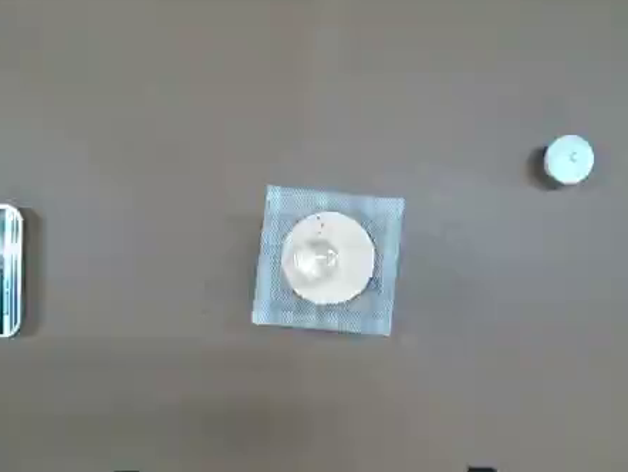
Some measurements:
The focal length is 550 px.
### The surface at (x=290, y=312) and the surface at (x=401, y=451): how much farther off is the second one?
10.9 centimetres

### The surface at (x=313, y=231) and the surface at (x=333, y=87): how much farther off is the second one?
14.4 centimetres

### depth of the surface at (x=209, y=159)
64.1 centimetres

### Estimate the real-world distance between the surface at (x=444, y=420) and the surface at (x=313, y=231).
28.0 centimetres

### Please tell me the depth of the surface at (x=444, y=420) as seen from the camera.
60.4 centimetres

